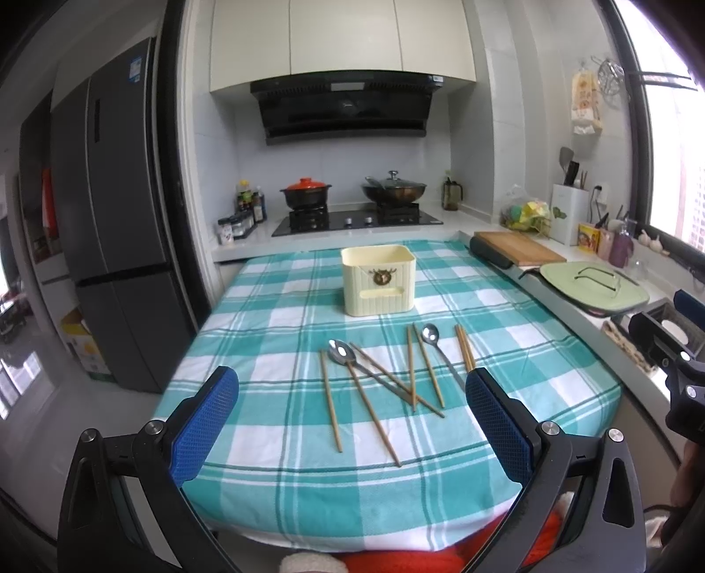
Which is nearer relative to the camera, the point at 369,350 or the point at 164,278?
the point at 369,350

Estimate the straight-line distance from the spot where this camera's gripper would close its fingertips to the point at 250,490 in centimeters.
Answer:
27.1

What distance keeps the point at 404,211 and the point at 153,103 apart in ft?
3.998

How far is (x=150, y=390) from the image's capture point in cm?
125.3

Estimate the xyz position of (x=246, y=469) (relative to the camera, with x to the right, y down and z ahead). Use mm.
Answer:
(-135, 230, 279)

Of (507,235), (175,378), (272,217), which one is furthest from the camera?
(272,217)

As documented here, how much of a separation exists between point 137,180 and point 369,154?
3.937 feet

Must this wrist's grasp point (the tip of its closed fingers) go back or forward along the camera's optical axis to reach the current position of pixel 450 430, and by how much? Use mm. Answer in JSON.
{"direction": "forward", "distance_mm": 193}

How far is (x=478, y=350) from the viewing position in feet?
1.558

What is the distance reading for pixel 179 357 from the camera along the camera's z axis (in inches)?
44.83

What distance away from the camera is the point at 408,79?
930 millimetres

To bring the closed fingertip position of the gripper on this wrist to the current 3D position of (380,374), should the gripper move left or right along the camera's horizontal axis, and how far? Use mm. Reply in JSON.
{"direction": "right", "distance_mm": 52}

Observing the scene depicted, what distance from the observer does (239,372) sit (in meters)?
0.461

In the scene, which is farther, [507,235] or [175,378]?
[507,235]

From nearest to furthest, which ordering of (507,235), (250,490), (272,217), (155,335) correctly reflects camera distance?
1. (250,490)
2. (507,235)
3. (155,335)
4. (272,217)

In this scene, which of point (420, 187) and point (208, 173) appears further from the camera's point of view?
point (420, 187)

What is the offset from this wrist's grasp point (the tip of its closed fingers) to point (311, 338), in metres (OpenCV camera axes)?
(-0.080, 0.061, 0.417)

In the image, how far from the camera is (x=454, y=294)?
2.222ft

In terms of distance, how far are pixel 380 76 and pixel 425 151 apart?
60.1cm

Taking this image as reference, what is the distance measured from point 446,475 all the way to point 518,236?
35.81 inches

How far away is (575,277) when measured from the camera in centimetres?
53.7

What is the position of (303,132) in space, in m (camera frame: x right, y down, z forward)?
(-0.244, -0.836, 1.241)

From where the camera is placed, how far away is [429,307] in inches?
24.88

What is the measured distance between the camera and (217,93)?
908 millimetres

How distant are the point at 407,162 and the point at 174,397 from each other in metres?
1.556

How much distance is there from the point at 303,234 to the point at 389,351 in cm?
72.7

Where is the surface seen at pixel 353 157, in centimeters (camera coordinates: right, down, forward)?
(1.6, -76.2, 140.9)
